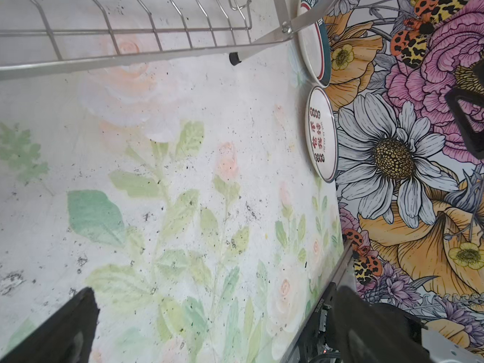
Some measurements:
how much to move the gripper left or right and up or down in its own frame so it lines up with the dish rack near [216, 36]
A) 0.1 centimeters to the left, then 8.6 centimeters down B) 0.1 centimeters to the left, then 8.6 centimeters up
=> B
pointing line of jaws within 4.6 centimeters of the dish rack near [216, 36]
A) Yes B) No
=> B
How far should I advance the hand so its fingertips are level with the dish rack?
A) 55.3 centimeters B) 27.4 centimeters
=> B
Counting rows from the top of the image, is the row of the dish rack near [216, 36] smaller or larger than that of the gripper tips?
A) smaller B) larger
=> A
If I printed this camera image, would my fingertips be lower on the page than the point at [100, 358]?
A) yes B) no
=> B
